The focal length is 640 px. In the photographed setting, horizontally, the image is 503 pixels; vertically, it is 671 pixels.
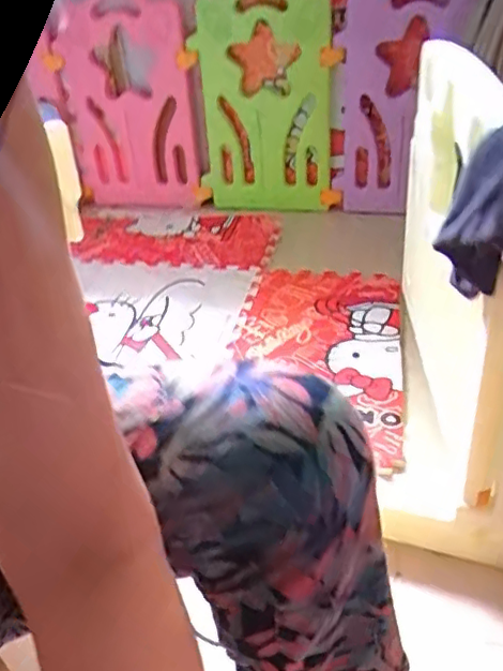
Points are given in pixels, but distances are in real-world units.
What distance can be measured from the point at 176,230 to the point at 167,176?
0.214 m

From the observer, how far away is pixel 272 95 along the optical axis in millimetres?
1678

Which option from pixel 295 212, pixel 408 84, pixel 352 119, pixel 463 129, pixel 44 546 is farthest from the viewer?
pixel 295 212

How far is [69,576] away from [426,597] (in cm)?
64.6

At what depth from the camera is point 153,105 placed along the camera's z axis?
5.856 feet

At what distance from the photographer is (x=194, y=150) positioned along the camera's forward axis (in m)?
1.790

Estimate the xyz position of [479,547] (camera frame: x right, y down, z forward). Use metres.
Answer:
(0.306, 0.283, 0.846)

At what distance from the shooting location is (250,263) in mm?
1530

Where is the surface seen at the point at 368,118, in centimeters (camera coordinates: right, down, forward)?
(29.0, -53.6, 157.5)

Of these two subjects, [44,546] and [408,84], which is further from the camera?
[408,84]

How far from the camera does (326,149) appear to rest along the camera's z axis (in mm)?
1675

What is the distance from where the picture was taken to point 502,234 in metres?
0.522

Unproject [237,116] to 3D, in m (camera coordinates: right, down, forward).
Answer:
(-0.039, -0.588, 1.714)

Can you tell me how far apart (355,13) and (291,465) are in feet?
4.538

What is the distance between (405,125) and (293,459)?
123.7cm

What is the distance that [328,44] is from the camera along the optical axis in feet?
5.027

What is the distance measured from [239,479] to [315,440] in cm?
4.8

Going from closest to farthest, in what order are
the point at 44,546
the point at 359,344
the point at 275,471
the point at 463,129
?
the point at 44,546
the point at 275,471
the point at 463,129
the point at 359,344

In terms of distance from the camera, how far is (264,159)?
174.4 centimetres

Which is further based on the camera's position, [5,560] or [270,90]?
[270,90]

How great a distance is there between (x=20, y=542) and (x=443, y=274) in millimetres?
791

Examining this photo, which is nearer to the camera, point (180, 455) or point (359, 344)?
point (180, 455)

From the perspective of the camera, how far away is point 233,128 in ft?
5.691
